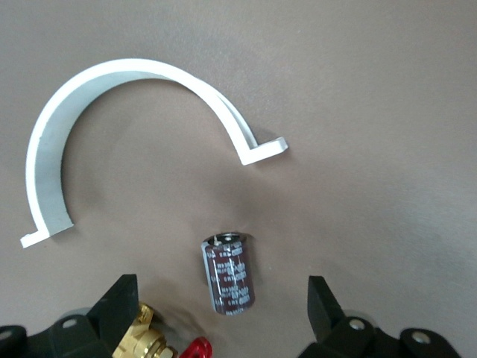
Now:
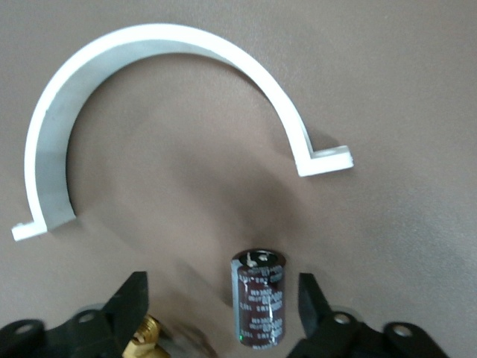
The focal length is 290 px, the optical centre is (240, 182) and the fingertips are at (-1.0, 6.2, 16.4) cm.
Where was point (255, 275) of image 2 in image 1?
[218, 251]
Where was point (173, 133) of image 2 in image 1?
[145, 145]
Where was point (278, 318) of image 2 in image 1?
[244, 286]
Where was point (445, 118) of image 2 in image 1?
[359, 105]
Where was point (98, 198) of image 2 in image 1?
[90, 207]
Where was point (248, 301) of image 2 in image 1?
[216, 273]
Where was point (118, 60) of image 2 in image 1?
[93, 91]
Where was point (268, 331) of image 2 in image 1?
[236, 298]
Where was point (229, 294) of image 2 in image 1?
[204, 273]
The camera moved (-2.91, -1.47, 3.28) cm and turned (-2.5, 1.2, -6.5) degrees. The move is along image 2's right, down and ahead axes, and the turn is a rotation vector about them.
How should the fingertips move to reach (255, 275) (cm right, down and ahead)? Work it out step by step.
Same point in image 1: (218, 251)
Lens distortion: small
With the camera's turn undone = (218, 251) rotated by (2.5, -1.2, 6.5) degrees = (205, 235)
Parallax in x = 205 − 255 = -50 px
Pixels from centre = 205 − 240 = -35 px
Depth = (focal length × move right − pixels from centre × move ahead) ÷ parallax = (290 × (-2.91) − (-35) × 3.28) ÷ (-50) = (-843.9 − (-114.8)) ÷ (-50) = -729.1 ÷ (-50) = 14.6 cm
Right of the camera = (x − centre x) × depth ÷ focal length = (255 − 240) × 14.6 ÷ 290 = 0.8 cm
Down from the camera = (y − centre y) × depth ÷ focal length = (275 − 182) × 14.6 ÷ 290 = 4.7 cm
From the fingertips = (right, down, depth) − fingertips = (0.8, 4.7, 14.6) − (-1.0, 6.2, 16.4) = (1.8, -1.5, -1.8) cm
Between the fingers? maybe
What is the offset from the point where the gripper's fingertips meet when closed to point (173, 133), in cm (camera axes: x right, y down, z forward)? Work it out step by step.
Same point in image 1: (145, 145)
Lens distortion: small
With the camera's turn undone = (145, 145) rotated by (2.5, -1.2, 6.5) degrees = (143, 121)
Parallax in x = 143 − 173 = -30 px
Pixels from centre = 143 − 240 = -97 px
Depth = (focal length × move right − pixels from centre × move ahead) ÷ parallax = (290 × (-2.91) − (-97) × 3.28) ÷ (-30) = (-843.9 − (-318.16)) ÷ (-30) = -525.74 ÷ (-30) = 17.5 cm
Right of the camera = (x − centre x) × depth ÷ focal length = (173 − 240) × 17.5 ÷ 290 = -4.0 cm
Down from the camera = (y − centre y) × depth ÷ focal length = (133 − 182) × 17.5 ÷ 290 = -3.0 cm
From the fingertips = (right, down, depth) − fingertips = (-4.0, -3.0, 17.5) − (-1.0, 6.2, 16.4) = (-3.0, -9.2, 1.1) cm
Between the fingers? no
